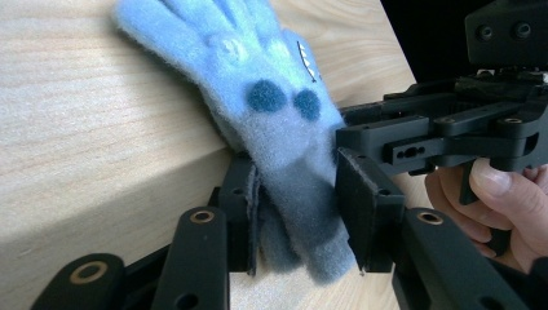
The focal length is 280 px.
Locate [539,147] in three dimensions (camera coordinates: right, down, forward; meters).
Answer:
(0.105, -0.003, 0.111)

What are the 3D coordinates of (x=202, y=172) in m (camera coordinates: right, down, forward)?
(-0.025, 0.006, 0.099)

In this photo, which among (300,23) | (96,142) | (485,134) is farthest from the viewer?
(300,23)

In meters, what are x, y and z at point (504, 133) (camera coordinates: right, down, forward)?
(0.091, -0.009, 0.110)

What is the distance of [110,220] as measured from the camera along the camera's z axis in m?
0.074

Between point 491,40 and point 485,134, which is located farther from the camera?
point 491,40

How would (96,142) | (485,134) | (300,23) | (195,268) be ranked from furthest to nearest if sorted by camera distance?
(300,23)
(485,134)
(96,142)
(195,268)

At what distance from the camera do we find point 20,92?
69 mm

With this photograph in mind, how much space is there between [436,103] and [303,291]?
12.5 cm

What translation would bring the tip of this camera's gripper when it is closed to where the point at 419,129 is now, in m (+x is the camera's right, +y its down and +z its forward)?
(0.053, -0.018, 0.006)

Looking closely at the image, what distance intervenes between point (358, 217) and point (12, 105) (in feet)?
0.299

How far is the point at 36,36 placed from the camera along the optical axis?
7.5 cm

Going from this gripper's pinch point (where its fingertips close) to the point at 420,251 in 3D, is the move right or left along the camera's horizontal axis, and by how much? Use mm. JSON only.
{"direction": "right", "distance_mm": 19}

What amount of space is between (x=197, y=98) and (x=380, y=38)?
275 millimetres

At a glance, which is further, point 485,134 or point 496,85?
point 496,85

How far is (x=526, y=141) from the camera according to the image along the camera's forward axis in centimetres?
11.2

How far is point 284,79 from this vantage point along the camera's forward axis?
0.310 feet

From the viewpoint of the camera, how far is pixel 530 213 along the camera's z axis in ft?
0.408

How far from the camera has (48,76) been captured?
74 mm

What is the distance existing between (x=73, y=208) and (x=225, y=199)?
0.038 m

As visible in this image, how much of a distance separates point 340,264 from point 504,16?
162mm

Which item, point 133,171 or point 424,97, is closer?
point 133,171

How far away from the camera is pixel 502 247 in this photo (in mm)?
149

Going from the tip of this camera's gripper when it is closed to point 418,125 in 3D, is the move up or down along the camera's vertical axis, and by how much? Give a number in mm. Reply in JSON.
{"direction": "up", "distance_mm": 20}

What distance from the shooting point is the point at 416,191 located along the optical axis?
251mm

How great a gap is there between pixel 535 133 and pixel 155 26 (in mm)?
141

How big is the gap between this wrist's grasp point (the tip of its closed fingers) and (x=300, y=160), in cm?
2.4
